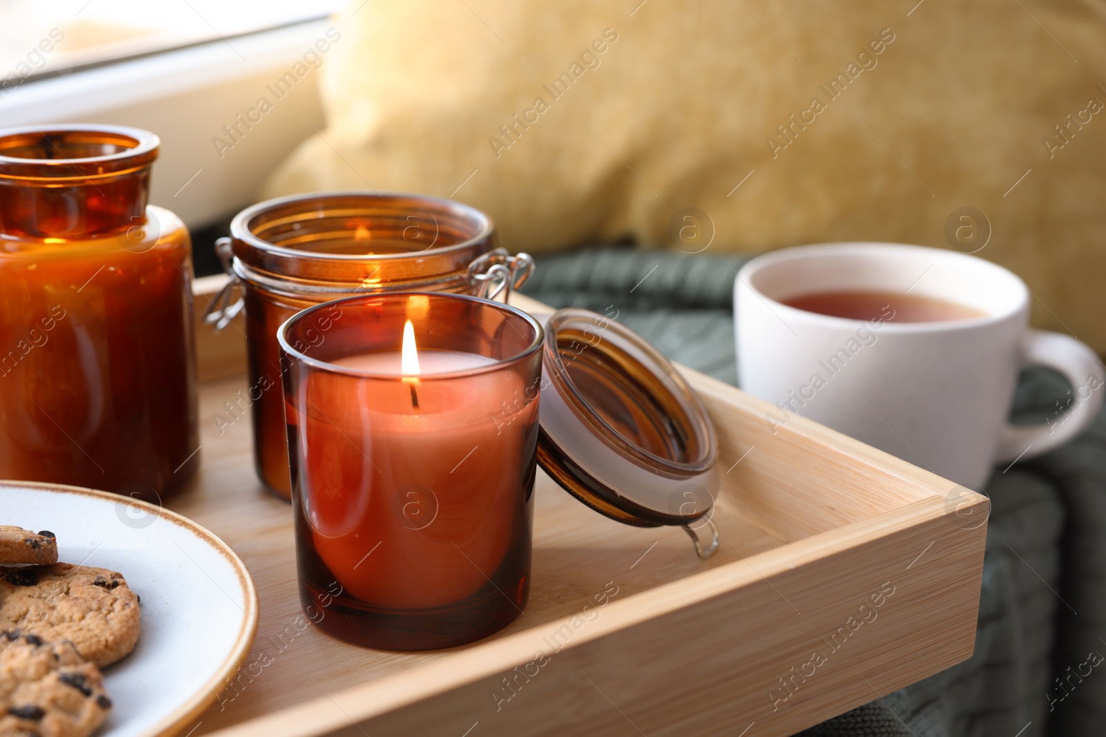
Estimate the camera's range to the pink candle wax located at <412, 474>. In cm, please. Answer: Roughly 40.9 centimetres
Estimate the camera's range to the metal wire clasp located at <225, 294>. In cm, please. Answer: Roughly 54.9 centimetres
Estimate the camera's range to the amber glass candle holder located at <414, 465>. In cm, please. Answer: Roughly 40.8 centimetres
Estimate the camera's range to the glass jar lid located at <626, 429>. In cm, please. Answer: Roughly 50.6 centimetres
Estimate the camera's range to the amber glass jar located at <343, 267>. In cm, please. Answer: Roughly 46.9 centimetres
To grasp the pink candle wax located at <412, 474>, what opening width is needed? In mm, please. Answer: Roughly 69 millimetres
